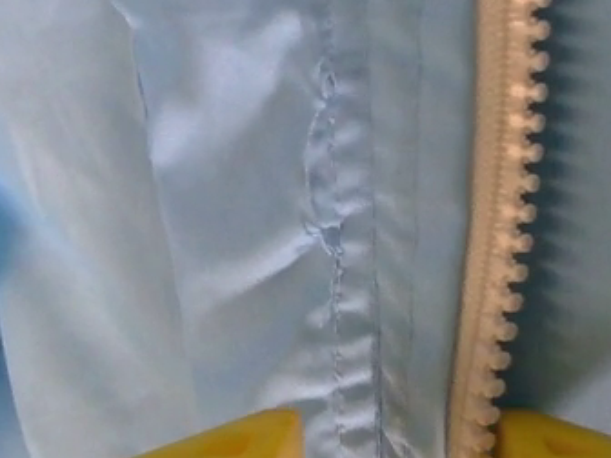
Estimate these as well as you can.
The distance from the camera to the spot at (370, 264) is 4 inches.
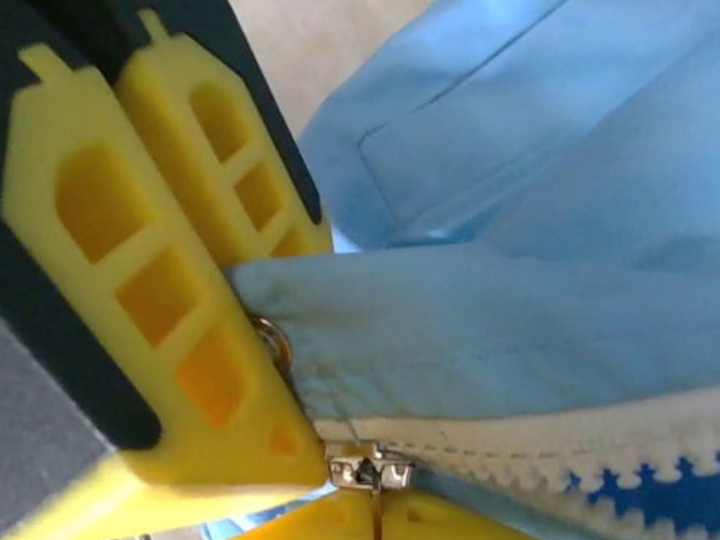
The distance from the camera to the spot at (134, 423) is 2 inches.
